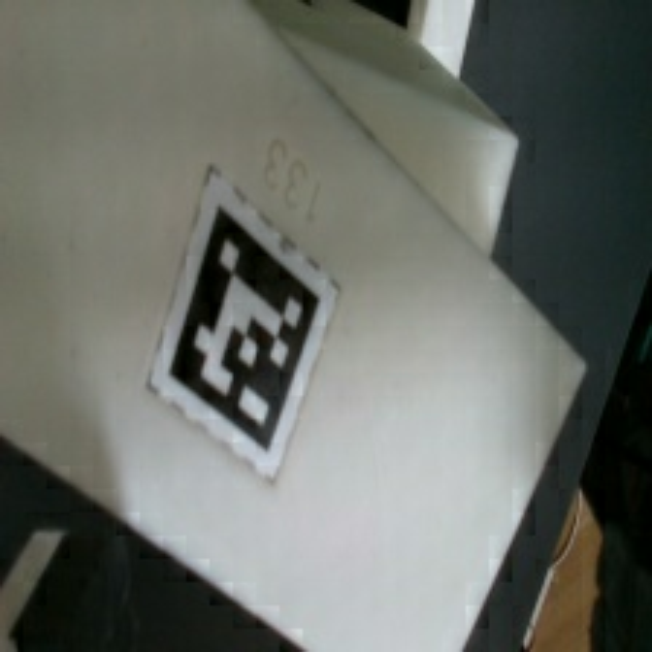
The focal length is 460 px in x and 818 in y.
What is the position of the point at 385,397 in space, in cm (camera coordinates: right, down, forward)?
(1.1, 0.8, 8.9)

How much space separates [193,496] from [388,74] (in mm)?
69

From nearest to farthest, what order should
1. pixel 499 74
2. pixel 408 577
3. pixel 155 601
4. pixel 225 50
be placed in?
pixel 225 50, pixel 408 577, pixel 499 74, pixel 155 601

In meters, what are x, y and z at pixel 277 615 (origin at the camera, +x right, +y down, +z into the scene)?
(-0.011, 0.036, 0.100)

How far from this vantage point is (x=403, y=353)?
8.7cm

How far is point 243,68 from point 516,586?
32.7cm

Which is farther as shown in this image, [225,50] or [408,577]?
[408,577]

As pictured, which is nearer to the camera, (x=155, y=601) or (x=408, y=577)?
(x=408, y=577)

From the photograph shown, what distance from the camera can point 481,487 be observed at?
95 millimetres

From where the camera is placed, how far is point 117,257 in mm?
79

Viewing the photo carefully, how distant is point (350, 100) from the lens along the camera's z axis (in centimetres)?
10.4

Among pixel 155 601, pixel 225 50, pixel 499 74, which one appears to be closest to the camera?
pixel 225 50

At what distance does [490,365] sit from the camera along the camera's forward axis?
3.50 inches

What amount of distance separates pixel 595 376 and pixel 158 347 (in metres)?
0.291

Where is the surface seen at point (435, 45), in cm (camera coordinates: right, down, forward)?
(4.7, -7.0, 20.8)

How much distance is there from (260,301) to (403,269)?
2.6 cm

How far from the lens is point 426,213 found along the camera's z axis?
0.081m

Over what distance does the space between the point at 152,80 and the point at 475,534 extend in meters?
0.079

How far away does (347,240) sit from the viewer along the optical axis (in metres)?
0.081

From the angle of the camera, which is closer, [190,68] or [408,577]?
[190,68]

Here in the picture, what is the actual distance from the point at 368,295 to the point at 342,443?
0.018 meters

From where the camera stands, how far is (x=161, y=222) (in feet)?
0.258

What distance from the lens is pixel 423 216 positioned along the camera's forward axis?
3.20 inches
